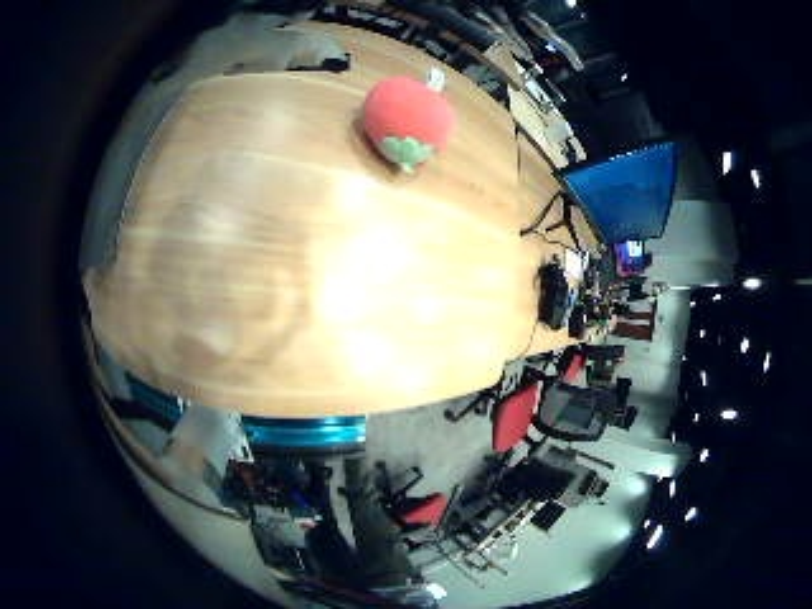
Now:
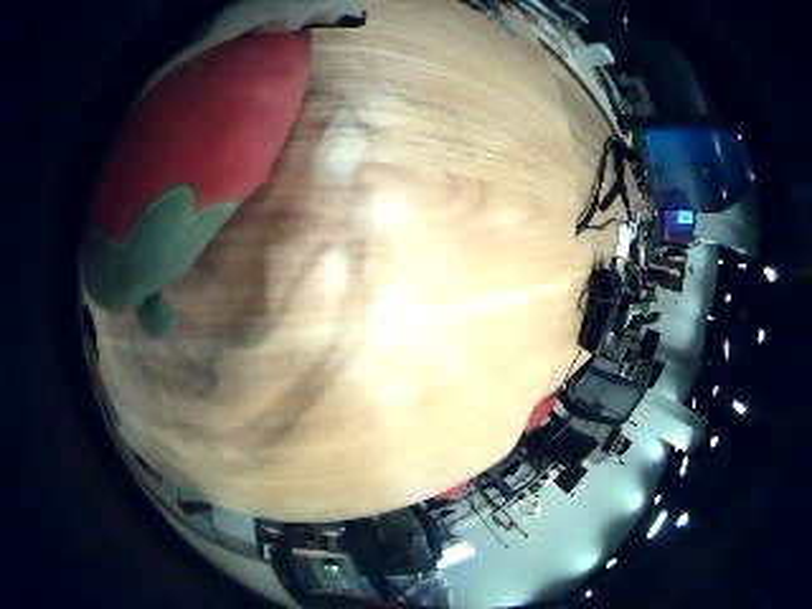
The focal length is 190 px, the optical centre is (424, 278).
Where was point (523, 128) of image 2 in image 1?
[496, 174]
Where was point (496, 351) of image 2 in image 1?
[485, 250]
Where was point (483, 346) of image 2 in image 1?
[480, 243]
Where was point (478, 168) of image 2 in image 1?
[479, 182]
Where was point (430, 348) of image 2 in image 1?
[463, 230]
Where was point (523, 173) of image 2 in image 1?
[494, 189]
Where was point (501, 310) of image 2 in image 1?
[486, 232]
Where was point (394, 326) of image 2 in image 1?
[454, 215]
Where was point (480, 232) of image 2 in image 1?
[479, 200]
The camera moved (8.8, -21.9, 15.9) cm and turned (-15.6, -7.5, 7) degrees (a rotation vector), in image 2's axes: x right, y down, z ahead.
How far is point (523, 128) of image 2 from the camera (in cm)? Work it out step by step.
Same point in image 1: (496, 174)
Lens distortion: too large to triangulate
Depth by eye ≈ 11.4 cm
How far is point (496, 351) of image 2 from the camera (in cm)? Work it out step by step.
Same point in image 1: (485, 250)
Lens distortion: small
Without the rotation = (485, 250) rotated by (15.6, 7.5, -7) degrees = (513, 180)
Disparity in y = 180 - 351 = -171 px
Pixels from centre = 180 - 278 = -98 px
Depth = (focal length · move down - pixels from centre · move ahead) / disparity = (190 · (-21.9) - (-98) · 15.9) / (-171) = (-4161 - (-1558.2)) / (-171) = -2602.8 / (-171) = 15.2 cm
